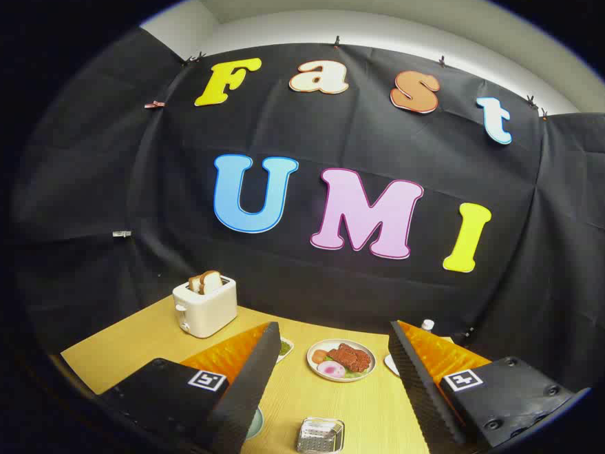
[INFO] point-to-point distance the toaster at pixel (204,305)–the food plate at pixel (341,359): 0.423m
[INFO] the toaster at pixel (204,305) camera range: 0.576m
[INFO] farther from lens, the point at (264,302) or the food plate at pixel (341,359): the point at (264,302)
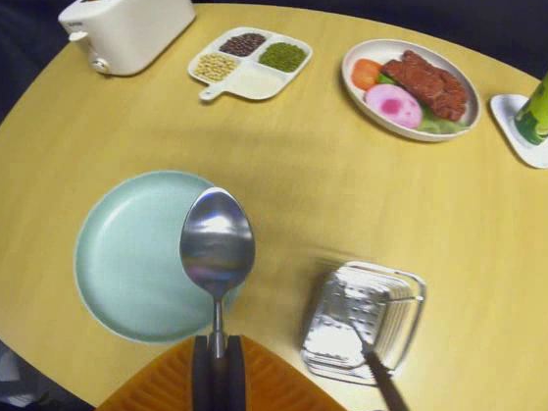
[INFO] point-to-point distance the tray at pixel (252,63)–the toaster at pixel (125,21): 0.206m
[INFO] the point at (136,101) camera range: 0.437m
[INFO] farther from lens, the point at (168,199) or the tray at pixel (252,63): the tray at pixel (252,63)
